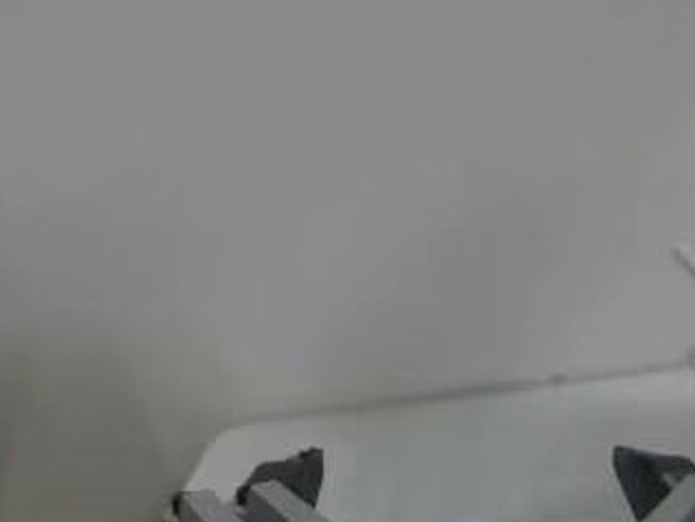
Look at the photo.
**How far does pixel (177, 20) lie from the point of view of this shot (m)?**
0.61m

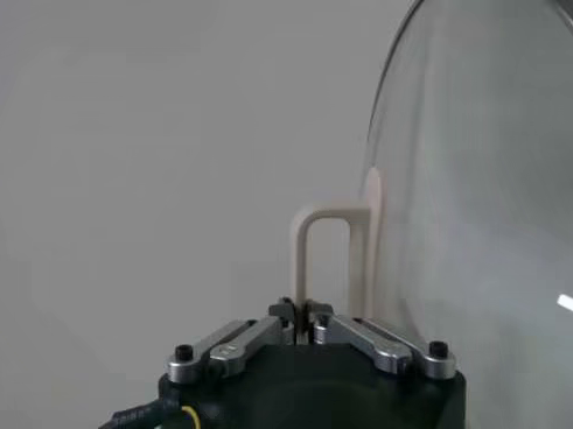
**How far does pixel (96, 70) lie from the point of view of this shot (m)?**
0.49m

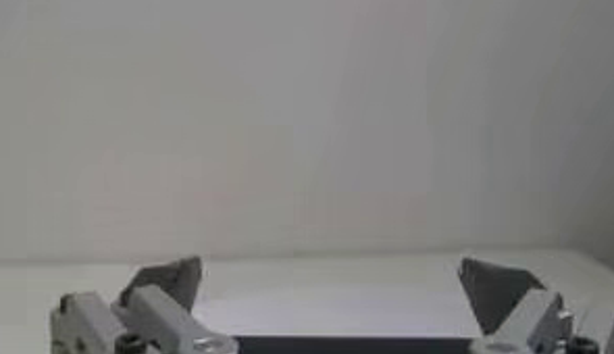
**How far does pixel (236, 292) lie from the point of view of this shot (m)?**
0.59m

